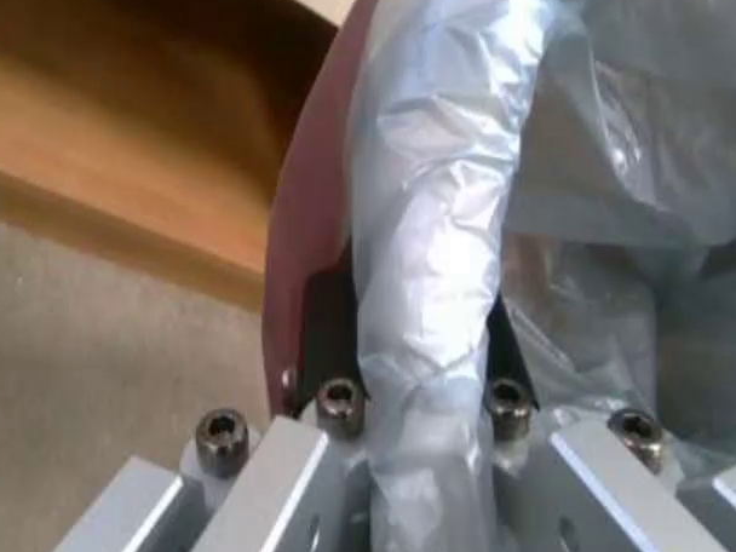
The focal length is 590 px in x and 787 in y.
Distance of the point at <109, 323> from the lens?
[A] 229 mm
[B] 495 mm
[B] 495 mm

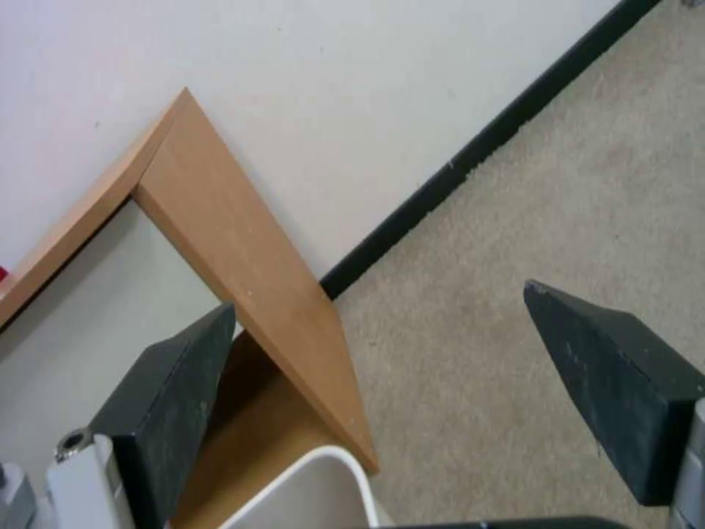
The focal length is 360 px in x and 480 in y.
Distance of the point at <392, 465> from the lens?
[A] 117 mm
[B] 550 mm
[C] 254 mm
[B] 550 mm

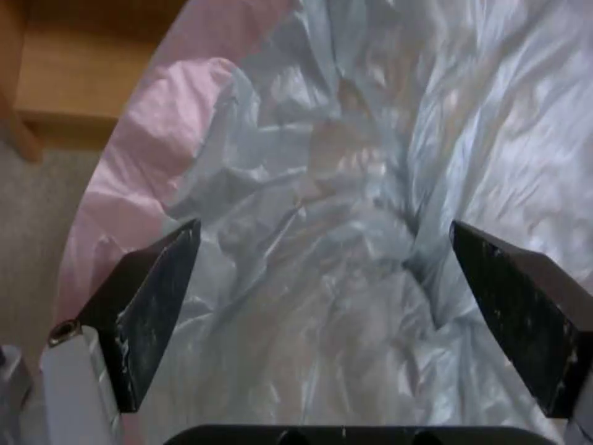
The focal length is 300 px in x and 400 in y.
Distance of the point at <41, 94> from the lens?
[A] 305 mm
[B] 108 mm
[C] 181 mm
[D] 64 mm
[A] 305 mm

